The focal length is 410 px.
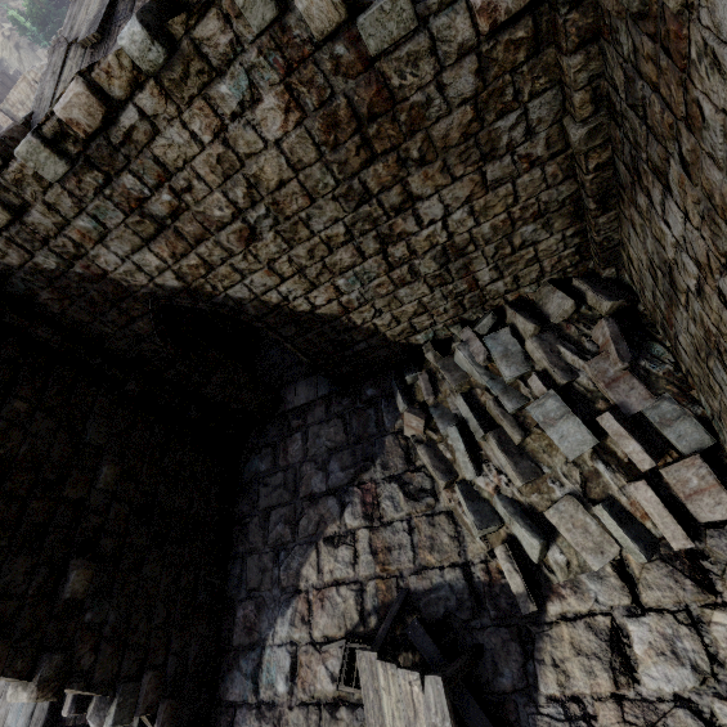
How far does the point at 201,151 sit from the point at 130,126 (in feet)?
2.54

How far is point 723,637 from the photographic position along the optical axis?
4418 millimetres

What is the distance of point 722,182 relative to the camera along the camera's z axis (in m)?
2.77

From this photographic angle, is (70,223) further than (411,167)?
Yes

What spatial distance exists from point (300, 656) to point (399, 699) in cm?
263

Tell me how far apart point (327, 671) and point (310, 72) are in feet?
27.6

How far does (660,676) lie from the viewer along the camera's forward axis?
4.52 meters

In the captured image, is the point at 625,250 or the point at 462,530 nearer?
the point at 625,250

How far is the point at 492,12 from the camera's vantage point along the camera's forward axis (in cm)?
400

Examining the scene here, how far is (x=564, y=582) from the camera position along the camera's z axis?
17.9 ft

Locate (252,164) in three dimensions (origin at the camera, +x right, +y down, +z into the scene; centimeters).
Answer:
(-138, -247, 520)

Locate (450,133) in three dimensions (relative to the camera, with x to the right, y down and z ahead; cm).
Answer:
(105, -274, 498)

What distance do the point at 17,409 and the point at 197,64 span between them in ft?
19.4

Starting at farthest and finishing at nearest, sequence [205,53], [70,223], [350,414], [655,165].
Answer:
[350,414]
[70,223]
[205,53]
[655,165]

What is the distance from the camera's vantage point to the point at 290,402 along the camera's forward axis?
10.1 metres

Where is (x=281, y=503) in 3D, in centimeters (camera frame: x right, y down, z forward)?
(-179, 306, 889)

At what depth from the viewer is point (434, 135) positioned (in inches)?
197

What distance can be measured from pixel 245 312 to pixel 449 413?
157 inches

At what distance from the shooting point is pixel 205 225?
19.2ft

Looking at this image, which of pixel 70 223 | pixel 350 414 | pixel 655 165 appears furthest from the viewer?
pixel 350 414

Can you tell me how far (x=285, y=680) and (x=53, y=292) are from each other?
7556mm

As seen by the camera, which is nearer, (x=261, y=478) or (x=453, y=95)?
(x=453, y=95)

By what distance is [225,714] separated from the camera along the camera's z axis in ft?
23.8
